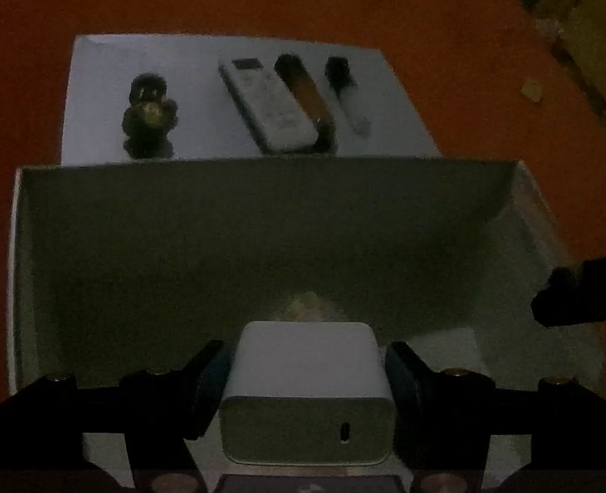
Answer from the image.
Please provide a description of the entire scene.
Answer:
In a dimly lit setting, a black gripper holds a white, block-shaped object with rounded edges at an open, pale box. Beyond the box, a small dark figurine, a white remote-like device, an orange-brown item and a slender item with a dark end rest on a pale flat surface. The surrounding surface is orange.
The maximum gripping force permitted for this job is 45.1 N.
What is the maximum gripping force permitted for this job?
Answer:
The maximum permitted gripping force is 45.1 N.
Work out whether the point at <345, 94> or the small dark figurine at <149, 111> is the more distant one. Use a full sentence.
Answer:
Comparing how far the point at <345, 94> and the small dark figurine at <149, 111> are from the camera, the farther is the point at <345, 94>.
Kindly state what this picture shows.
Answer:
The picture shows a gripper holding a white, rounded block-shaped object at an open box, with several small items lying on a pale surface behind it.
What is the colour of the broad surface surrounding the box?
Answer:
Orange or reddish-orange
